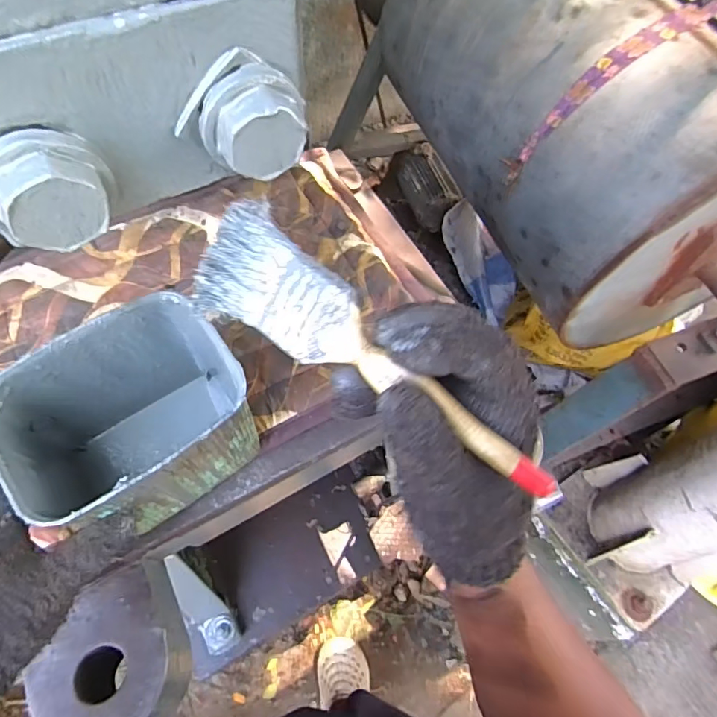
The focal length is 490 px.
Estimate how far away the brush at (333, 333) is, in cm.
23.9
